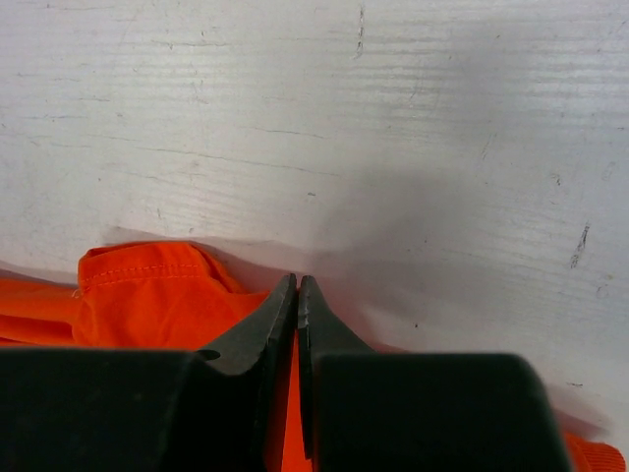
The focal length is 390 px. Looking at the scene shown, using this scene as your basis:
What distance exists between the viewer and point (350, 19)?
0.131m

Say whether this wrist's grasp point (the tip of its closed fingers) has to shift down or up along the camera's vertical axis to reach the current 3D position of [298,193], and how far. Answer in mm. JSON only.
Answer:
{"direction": "up", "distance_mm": 37}

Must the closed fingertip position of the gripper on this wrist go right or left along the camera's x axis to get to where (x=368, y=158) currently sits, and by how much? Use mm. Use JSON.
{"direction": "right", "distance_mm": 26}

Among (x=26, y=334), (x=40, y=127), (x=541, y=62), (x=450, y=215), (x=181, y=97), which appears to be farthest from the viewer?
(x=26, y=334)

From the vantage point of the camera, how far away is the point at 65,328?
22.7 centimetres

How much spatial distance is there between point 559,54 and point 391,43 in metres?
0.051

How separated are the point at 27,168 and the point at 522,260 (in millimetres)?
251

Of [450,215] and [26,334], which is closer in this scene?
[450,215]

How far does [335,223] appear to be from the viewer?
6.20 inches

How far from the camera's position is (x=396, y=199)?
0.477 ft

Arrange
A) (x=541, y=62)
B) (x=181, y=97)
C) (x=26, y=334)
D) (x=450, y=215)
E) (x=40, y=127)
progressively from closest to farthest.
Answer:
(x=541, y=62) → (x=450, y=215) → (x=181, y=97) → (x=40, y=127) → (x=26, y=334)

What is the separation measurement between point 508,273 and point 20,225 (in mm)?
266

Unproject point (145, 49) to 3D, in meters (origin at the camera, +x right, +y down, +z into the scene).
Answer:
(-0.072, -0.082, 0.162)

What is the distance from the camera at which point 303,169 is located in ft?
0.507

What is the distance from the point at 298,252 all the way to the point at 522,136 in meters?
0.095

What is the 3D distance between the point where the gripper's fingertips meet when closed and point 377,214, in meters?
0.041

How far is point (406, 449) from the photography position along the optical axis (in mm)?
29

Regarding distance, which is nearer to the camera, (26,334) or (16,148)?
(16,148)

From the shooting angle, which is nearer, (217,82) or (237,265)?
(217,82)

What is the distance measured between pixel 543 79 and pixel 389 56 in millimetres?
49

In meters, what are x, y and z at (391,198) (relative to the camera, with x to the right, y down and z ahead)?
(0.029, -0.017, 0.146)

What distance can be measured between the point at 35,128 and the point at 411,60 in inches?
7.57

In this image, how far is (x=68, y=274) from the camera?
23.0cm

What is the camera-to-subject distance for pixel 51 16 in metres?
0.173

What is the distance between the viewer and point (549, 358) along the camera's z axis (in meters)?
0.144

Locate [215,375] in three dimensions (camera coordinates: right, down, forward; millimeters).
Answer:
(-11, 14, 42)

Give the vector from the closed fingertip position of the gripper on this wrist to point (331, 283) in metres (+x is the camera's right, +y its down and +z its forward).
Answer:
(0.014, 0.002, 0.018)
